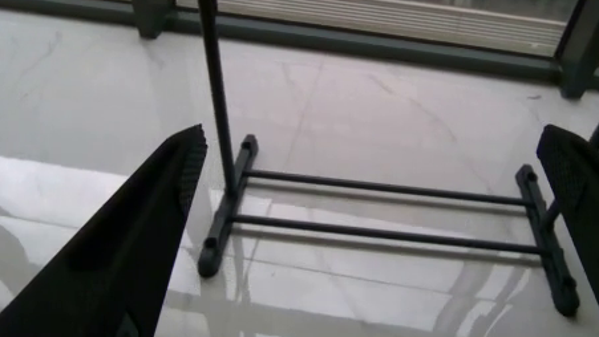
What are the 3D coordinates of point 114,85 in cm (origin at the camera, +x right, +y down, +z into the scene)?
(-53.8, -24.3, 129.4)

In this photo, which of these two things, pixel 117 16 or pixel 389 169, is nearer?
pixel 389 169

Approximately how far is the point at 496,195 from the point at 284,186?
0.513m

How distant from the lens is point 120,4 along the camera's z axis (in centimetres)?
156.3

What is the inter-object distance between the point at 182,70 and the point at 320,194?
648mm

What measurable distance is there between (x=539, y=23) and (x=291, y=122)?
93.3 centimetres

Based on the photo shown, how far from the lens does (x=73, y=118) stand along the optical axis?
1.182m

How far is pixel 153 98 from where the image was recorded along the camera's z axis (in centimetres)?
125.3

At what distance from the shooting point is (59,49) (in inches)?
56.27

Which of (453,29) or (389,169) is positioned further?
(453,29)

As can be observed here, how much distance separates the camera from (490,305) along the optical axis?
2.724 ft

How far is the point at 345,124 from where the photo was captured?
120.1 centimetres

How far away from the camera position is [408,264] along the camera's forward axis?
2.919ft

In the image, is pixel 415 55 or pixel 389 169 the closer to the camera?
pixel 389 169

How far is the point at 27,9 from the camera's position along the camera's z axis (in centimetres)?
161.3

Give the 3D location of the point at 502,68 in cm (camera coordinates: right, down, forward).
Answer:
(67.9, -33.5, 138.8)

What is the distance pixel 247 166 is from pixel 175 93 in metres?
0.388

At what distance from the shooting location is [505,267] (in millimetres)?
888

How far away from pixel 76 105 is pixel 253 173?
570 mm

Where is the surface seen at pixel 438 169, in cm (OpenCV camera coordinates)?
(35.5, 0.2, 108.5)

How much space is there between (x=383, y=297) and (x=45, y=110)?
3.294 feet
